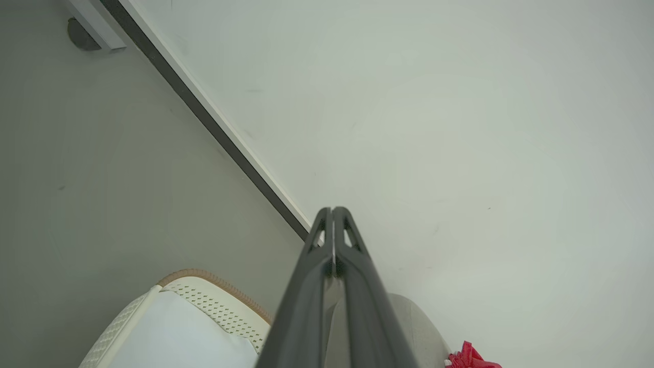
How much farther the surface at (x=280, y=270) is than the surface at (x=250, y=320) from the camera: 286 mm.
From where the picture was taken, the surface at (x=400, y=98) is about 589 mm away.
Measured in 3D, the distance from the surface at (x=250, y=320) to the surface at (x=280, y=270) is 286 mm.
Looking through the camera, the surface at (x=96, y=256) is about 396 mm away.
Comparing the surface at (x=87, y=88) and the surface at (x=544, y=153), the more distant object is the surface at (x=544, y=153).
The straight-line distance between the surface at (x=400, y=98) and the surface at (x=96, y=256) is 676 mm.
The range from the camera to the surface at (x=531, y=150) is 607 mm.
